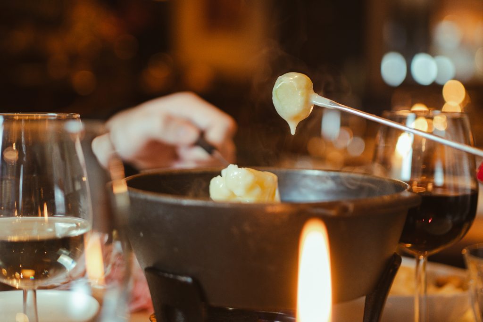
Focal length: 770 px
How much extra depth does the glass rim at (422,112) have over the pot rim at (346,202)? -> 0.165 metres
What's the range from the camera to the fondue pot at (266,234)? -> 0.508 metres
Figure out whether point (440,198) or point (236,254) is nearer the camera. -> point (236,254)
Looking at this photo, what's the depth of point (454,206)? -> 0.646 metres
Estimate depth: point (456,187). -> 0.654 metres
need distance the fondue pot at (266,234) to the glass rim at (422,112) -> 0.232 metres
